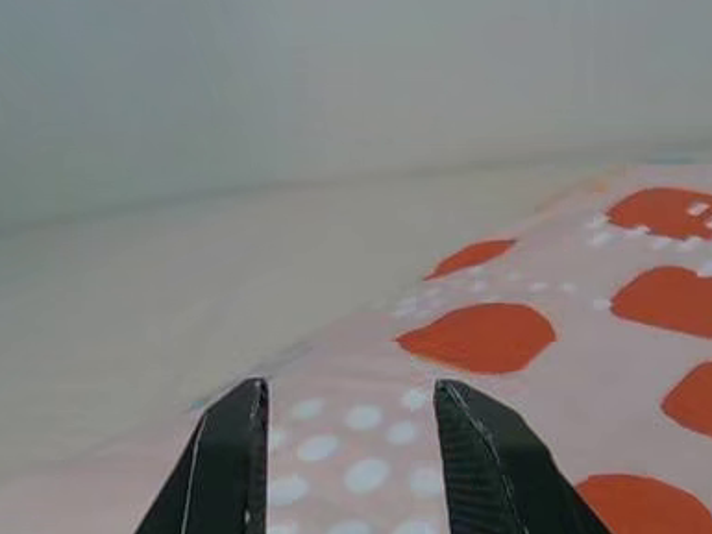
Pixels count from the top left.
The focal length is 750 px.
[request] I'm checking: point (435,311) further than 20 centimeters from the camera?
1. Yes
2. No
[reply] 1
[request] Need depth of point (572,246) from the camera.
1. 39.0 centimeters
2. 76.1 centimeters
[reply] 1
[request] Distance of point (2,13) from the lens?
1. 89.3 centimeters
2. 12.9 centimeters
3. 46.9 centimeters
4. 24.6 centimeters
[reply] 1
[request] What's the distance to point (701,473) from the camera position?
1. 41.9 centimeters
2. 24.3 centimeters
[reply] 2
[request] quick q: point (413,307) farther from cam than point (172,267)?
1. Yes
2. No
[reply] 2
